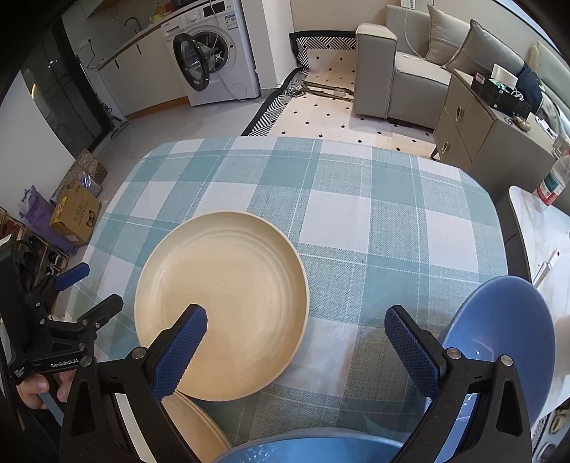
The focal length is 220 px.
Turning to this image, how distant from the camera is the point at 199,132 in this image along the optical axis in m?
1.182

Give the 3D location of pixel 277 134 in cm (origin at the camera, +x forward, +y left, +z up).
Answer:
(103.6, 9.4, 58.3)

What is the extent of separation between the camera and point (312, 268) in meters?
0.223

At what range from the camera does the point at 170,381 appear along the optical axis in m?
0.065

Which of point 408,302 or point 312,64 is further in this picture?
point 312,64

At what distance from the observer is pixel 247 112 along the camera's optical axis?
3.949 feet

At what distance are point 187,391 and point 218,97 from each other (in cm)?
172.1

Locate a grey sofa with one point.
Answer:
[402, 71]

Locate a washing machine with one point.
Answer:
[213,56]

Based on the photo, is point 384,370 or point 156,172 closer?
point 384,370

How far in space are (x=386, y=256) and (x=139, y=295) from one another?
0.282 meters

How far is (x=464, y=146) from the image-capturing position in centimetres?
48.7

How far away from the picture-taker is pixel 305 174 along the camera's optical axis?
0.281 metres

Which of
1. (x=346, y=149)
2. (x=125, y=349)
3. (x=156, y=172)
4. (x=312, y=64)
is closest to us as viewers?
(x=125, y=349)

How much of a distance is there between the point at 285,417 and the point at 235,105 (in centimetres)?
165.7

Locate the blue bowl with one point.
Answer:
(498, 334)

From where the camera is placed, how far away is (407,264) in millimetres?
212

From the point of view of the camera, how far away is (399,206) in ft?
0.803

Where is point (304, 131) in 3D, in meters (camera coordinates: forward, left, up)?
(1.021, -0.049, 0.591)

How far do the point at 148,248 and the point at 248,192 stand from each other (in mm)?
166
